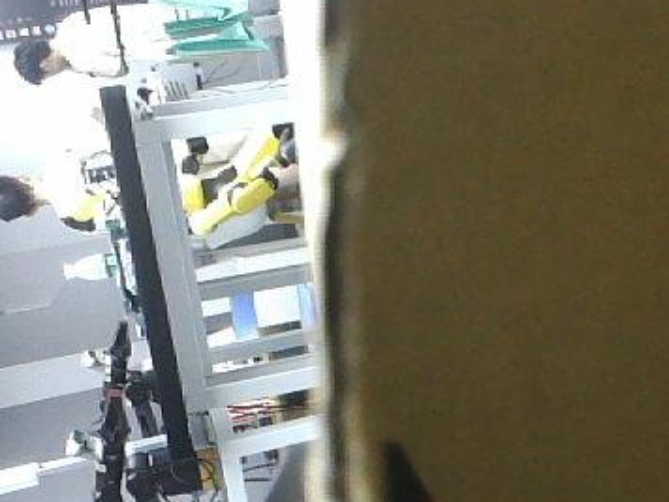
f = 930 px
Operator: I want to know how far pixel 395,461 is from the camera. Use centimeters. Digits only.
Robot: 11
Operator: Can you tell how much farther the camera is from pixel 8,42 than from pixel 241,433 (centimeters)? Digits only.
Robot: 336
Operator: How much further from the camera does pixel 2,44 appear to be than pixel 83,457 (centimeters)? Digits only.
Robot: 331
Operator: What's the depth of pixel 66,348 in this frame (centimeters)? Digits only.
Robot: 571
